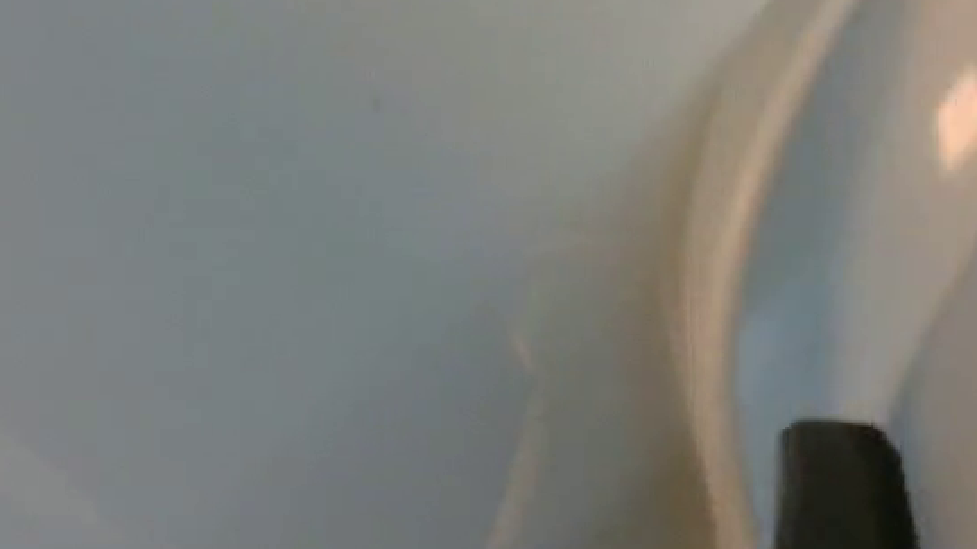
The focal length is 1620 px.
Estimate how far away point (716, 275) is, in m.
0.162
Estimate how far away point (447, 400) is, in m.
0.166
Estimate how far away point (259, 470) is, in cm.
16.7
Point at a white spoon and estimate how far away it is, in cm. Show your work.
Pixel: (895, 58)
Opposite edges: (701, 149), (953, 284)
Apparent size = sqrt((953 - 701)^2 + (284 - 149)^2) = 286 px
Physical size ≈ 3.0 cm
Distance from the camera = focal length * physical size / apparent size = 1620 * 3.0 / 286 = 17.0 cm
